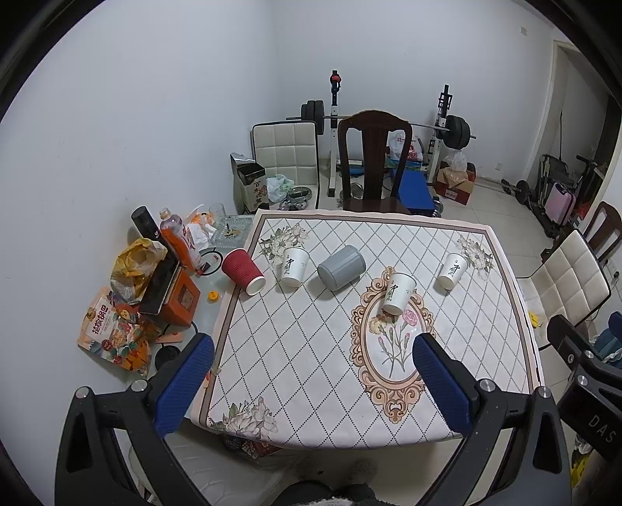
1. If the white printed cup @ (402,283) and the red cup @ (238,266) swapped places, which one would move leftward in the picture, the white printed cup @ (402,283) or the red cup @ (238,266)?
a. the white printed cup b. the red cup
a.
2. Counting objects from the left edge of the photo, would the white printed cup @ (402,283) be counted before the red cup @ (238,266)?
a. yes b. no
b.
